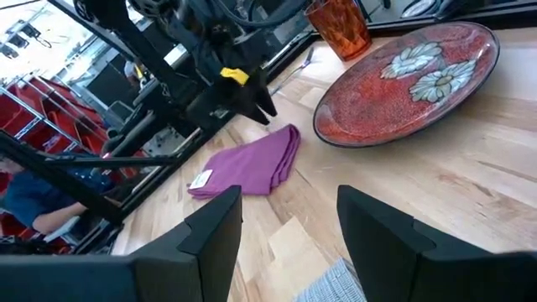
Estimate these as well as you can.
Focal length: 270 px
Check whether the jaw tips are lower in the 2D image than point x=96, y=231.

No.

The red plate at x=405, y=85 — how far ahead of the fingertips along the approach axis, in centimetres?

25.1 centimetres.

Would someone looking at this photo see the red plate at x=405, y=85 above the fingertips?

Yes.

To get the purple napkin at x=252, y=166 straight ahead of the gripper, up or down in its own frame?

Down.

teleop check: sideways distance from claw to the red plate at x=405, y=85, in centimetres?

16.3 centimetres right.

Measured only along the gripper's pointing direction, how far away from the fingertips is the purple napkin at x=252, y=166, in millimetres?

330 millimetres.

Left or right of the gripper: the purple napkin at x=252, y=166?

Left.

